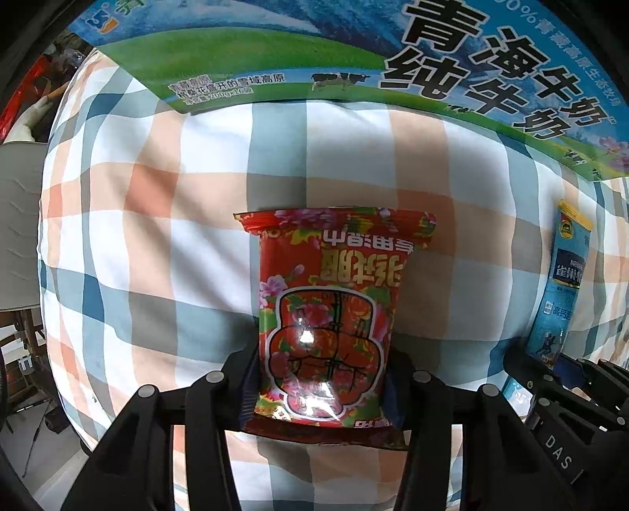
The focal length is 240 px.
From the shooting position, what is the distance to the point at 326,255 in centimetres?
8.2

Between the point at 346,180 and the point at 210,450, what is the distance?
4.07 inches

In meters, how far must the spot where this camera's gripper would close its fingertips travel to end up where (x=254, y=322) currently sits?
0.041

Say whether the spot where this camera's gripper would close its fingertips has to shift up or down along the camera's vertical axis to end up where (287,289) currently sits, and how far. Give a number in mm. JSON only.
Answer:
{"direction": "up", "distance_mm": 27}

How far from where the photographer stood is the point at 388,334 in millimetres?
82

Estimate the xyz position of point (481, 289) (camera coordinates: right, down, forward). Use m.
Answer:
(0.075, 0.010, 0.091)

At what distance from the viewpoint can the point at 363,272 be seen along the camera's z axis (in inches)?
3.19

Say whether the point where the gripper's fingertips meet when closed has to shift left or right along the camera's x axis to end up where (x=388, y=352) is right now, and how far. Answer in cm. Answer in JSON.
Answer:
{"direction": "right", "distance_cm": 2.9}

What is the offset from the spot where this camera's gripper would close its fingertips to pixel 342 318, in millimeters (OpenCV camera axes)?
(9, -17, -48)

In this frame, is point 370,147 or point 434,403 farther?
point 370,147

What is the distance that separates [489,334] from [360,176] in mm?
97

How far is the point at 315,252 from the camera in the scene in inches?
3.22

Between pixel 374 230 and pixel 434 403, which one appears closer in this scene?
pixel 434 403

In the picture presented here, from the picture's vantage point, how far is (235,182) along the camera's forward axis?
0.096m

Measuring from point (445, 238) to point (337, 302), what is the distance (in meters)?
0.054

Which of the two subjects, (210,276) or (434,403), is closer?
(434,403)

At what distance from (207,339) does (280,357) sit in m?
0.038

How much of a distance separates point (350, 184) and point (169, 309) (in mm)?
98

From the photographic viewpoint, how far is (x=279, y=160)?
0.094 meters

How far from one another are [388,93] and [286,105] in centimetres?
4.5

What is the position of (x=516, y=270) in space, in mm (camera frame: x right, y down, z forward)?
(99, 2, 89)

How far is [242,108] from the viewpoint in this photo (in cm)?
9.1

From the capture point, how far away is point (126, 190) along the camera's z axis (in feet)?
0.301

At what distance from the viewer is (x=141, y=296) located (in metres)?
0.097

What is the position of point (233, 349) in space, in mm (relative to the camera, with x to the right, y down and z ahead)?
(-38, 38, 101)
